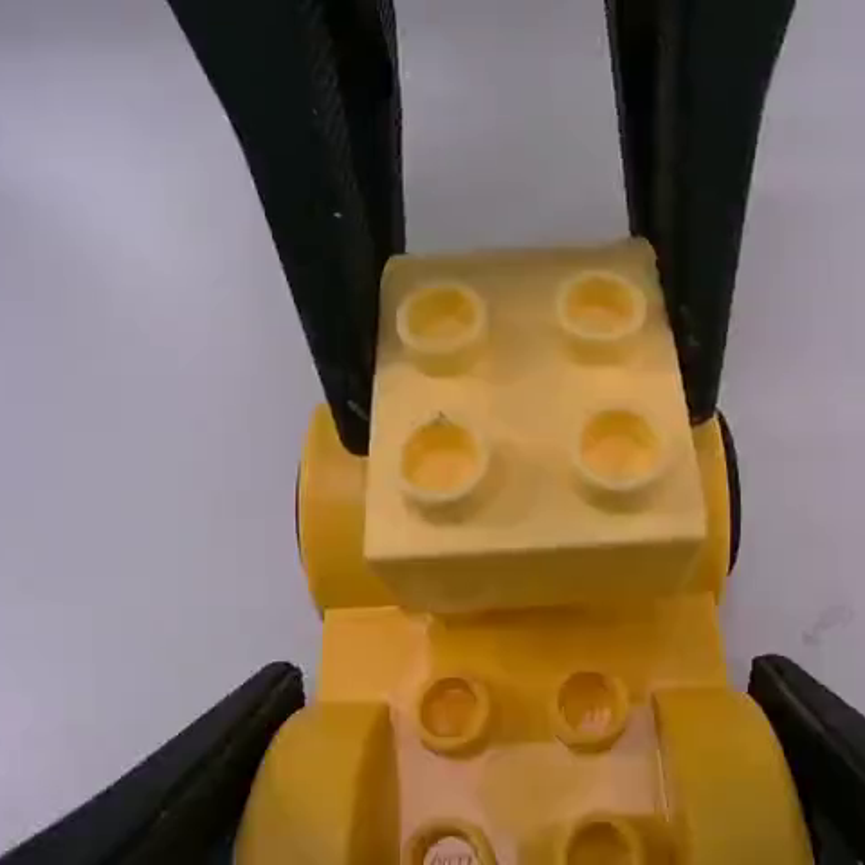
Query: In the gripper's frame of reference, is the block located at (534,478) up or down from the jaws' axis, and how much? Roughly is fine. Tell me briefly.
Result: Move 40 mm up.
